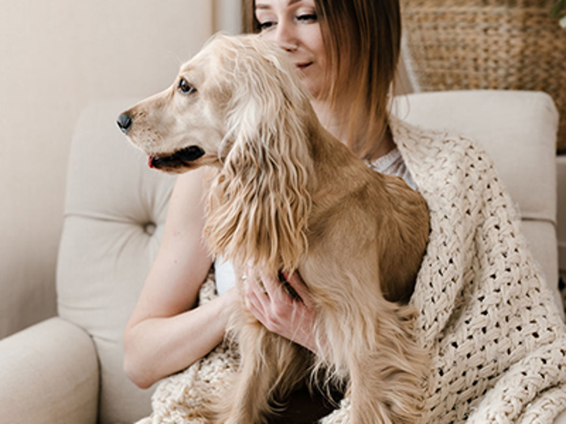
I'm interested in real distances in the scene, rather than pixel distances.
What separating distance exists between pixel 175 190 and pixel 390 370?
60 centimetres

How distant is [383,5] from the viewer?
1.34 meters

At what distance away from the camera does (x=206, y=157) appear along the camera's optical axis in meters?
0.93

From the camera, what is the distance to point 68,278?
1.56 meters

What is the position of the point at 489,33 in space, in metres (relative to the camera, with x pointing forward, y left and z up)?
(1.98, -0.67, 0.58)

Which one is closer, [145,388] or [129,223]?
[145,388]

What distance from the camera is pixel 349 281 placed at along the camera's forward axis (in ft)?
3.10

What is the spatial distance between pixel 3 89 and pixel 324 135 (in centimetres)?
98

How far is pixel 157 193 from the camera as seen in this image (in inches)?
62.5

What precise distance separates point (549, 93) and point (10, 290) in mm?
1748

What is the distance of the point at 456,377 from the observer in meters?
1.06

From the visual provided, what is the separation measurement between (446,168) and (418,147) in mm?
104

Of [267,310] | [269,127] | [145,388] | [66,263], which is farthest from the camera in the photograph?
[66,263]

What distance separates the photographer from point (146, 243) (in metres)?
1.60

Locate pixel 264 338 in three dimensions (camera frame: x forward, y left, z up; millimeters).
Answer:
(1122, 34, -233)

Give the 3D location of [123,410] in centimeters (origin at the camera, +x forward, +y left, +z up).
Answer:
(150, 39, -49)

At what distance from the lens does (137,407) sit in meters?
1.51

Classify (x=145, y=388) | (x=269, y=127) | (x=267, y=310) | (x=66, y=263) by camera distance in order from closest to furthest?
(x=269, y=127) → (x=267, y=310) → (x=145, y=388) → (x=66, y=263)

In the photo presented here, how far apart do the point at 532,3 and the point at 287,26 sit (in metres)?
1.05

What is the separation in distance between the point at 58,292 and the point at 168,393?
56 centimetres

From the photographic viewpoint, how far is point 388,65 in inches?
54.0

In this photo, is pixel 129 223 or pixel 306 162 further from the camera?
pixel 129 223

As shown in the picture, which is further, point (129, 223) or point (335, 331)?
point (129, 223)
